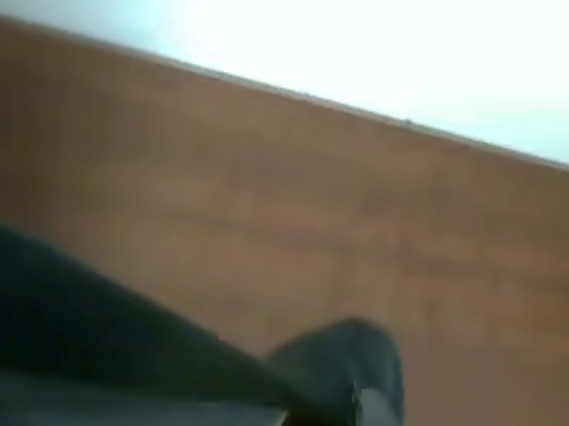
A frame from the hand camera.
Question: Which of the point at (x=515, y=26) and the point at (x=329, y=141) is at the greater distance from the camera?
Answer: The point at (x=329, y=141).

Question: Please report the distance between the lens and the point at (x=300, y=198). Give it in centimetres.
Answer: ~41.6 centimeters.

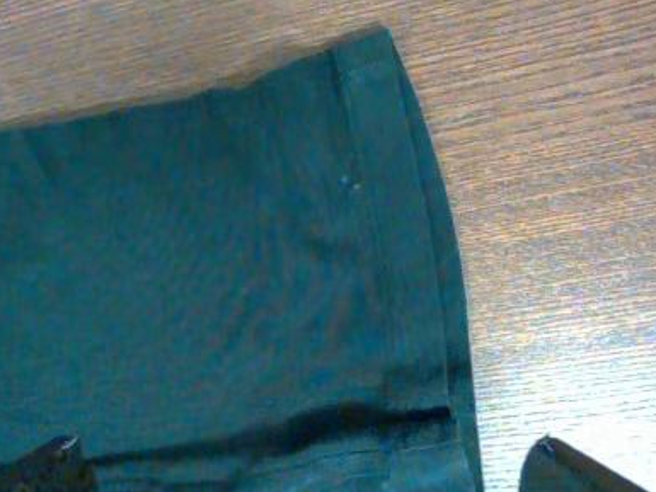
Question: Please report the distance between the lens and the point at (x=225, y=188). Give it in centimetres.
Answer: ~23.7 centimeters.

